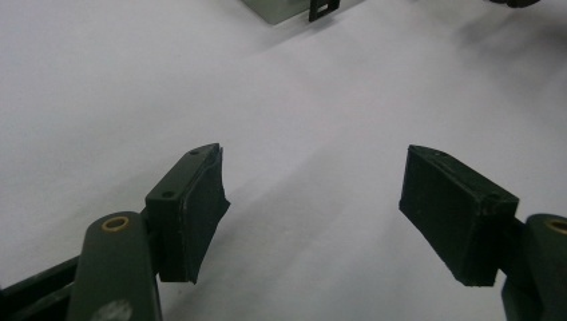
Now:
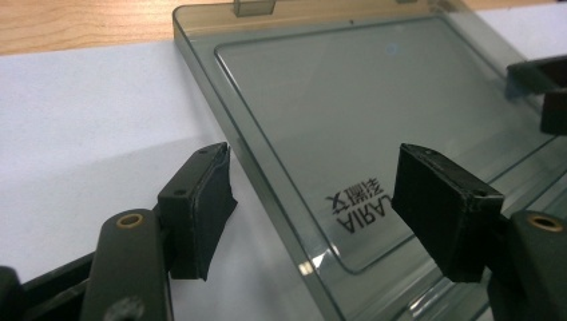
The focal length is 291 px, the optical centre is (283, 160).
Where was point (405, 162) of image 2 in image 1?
on the gripper
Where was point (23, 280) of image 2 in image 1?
on the gripper
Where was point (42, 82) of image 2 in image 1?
out of view
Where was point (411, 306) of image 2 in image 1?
out of view
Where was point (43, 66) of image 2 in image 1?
out of view
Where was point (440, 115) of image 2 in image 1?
out of view
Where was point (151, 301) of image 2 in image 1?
on the gripper
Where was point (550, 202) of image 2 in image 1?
out of view
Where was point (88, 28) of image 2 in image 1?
out of view
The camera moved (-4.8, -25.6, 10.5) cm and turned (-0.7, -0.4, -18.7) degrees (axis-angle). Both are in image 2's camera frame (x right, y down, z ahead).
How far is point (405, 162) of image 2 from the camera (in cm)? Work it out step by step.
In image 1: it moves with the camera, so can't triangulate
Estimated depth ≈ 8.8 cm
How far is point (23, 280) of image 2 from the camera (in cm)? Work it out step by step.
In image 1: it moves with the camera, so can't triangulate
Estimated depth ≈ 8.0 cm
